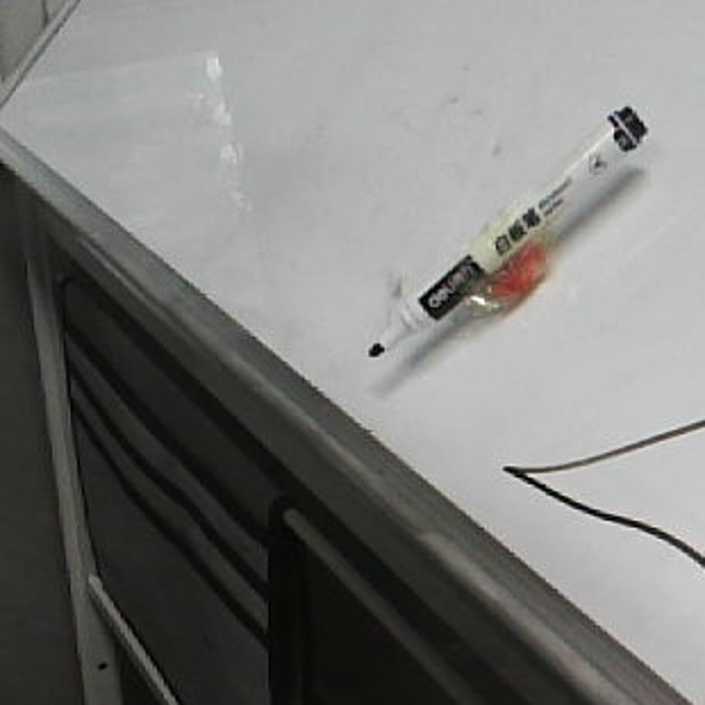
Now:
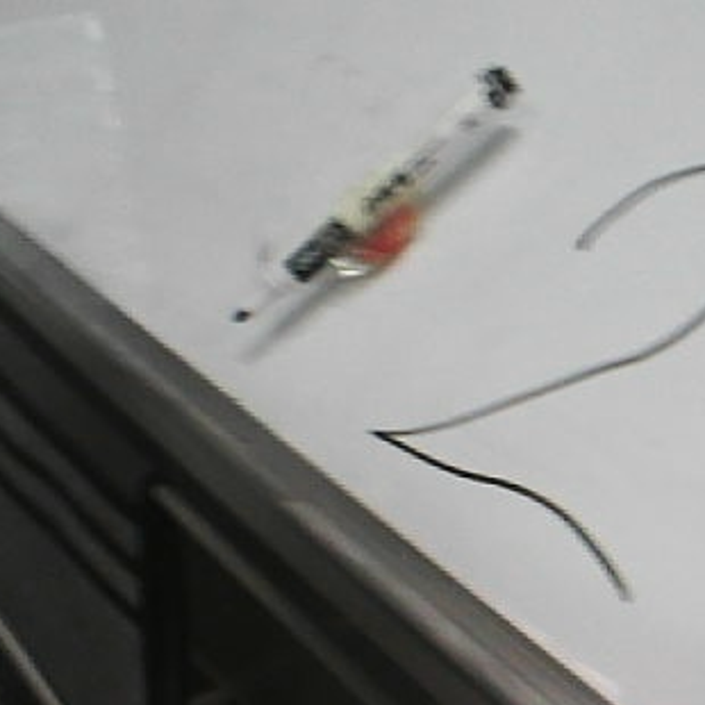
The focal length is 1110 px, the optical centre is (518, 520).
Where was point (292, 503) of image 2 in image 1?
[425, 539]
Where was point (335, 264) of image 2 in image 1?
[467, 302]
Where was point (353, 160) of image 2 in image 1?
[484, 198]
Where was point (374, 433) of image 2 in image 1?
[507, 469]
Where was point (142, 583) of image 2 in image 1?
[268, 604]
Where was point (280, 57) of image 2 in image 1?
[411, 97]
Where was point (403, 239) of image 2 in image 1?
[534, 278]
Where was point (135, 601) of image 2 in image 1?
[262, 621]
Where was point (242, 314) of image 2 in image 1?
[375, 349]
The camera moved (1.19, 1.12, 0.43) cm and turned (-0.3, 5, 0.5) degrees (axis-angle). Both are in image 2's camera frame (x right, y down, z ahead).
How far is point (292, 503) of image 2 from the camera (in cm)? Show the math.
Same point in image 1: (425, 539)
Lens distortion: small
With the camera's turn undone = (425, 539) rotated by (0.3, -5, -0.5) degrees = (327, 535)
Shift in x = 327 - 292 = 35 px
Pixels from centre = 327 - 518 = -191 px
Depth = (focal length · move right - pixels from centre · move ahead) / shift = (1110 · 1.19 - (-191) · 0.43) / 35 = (1320.9 - (-82.13)) / 35 = 1403.03 / 35 = 40.1 cm
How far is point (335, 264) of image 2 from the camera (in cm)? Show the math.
Same point in image 1: (467, 302)
Lens distortion: small
With the camera's turn undone = (467, 302) rotated by (0.3, -5, -0.5) degrees = (367, 295)
Shift in x = 367 - 335 = 32 px
Pixels from centre = 367 - 518 = -151 px
Depth = (focal length · move right - pixels from centre · move ahead) / shift = (1110 · 1.19 - (-151) · 0.43) / 32 = (1320.9 - (-64.93)) / 32 = 1385.83 / 32 = 43.3 cm
